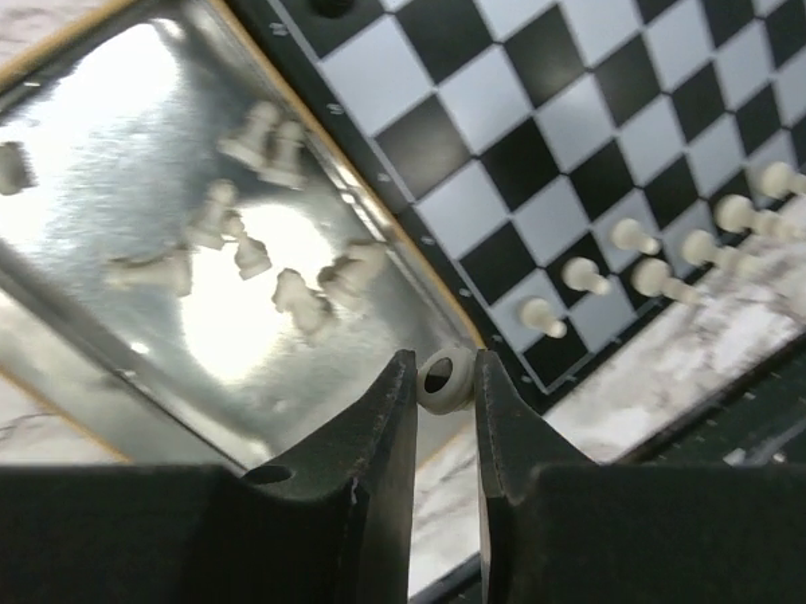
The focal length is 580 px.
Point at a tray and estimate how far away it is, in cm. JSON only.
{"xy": [116, 106], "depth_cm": 19.4}
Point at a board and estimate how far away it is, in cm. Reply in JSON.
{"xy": [551, 97], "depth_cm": 24.5}
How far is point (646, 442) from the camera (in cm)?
38.1
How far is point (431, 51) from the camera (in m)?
0.218
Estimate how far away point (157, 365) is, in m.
0.229
